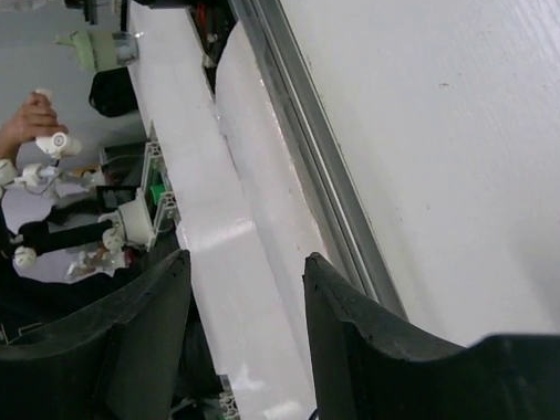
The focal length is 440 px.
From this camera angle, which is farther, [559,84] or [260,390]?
[260,390]

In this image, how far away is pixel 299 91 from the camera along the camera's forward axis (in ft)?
1.229

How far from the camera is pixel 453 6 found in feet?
0.728

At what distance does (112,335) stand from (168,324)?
3.9 centimetres

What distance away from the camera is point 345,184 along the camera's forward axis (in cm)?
34.2

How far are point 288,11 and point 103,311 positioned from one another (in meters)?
0.333

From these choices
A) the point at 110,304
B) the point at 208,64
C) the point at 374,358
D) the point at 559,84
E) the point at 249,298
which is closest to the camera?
the point at 374,358

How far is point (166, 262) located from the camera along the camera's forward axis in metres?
0.128

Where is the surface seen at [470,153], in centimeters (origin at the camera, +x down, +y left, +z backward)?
(-3.0, -10.1, -23.2)

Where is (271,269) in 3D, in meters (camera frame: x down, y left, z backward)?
(0.068, 0.010, -0.500)

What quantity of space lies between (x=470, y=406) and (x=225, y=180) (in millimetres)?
562

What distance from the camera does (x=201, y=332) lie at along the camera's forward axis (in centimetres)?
96.0

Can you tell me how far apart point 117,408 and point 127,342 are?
1.2cm

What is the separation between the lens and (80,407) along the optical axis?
6.2 cm

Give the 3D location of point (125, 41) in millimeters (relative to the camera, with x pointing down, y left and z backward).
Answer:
(-354, 324, -891)

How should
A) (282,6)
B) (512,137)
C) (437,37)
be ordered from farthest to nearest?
(282,6) → (437,37) → (512,137)

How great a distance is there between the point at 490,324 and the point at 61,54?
2704 millimetres

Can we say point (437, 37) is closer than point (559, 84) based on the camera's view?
No

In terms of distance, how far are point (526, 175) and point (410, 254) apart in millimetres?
101

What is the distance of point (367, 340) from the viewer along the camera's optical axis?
0.244 ft

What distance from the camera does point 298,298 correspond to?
0.450 meters

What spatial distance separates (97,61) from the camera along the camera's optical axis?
2.844ft
